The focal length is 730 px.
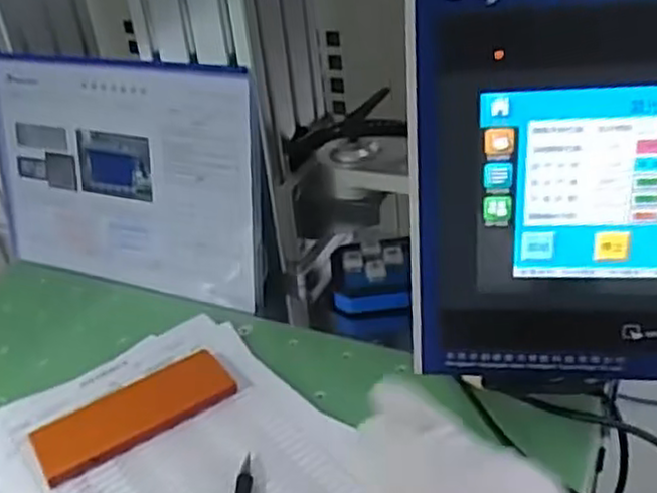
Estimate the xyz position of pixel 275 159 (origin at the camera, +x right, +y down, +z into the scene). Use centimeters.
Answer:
(-4.7, -7.7, 64.0)

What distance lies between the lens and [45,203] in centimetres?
72.1

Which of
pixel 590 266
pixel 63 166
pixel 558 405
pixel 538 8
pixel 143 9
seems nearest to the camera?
pixel 538 8

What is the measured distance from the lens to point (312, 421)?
0.529 metres

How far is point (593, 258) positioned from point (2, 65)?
56.3cm

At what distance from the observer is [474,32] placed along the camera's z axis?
15.43 inches

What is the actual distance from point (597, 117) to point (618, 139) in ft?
0.058

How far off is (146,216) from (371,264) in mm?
216

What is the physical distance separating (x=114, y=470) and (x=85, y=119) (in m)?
0.331

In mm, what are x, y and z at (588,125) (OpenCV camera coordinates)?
(144, -67, 408)

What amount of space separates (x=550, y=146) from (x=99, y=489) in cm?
37.7

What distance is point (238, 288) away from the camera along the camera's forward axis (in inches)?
26.65

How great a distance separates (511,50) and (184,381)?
0.353m

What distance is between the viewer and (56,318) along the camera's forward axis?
2.236 ft

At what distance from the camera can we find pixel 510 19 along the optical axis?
38.8 cm

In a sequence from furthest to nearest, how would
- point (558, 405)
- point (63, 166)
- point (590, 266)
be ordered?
point (63, 166) > point (558, 405) > point (590, 266)

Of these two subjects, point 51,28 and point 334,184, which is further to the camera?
point 51,28

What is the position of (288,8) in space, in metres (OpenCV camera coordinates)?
(-0.035, -0.204, 0.620)

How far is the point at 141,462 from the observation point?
52.2 cm

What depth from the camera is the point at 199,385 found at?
0.572m

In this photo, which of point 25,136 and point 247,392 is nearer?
point 247,392

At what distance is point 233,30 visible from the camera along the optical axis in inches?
22.65

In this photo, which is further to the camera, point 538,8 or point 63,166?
point 63,166
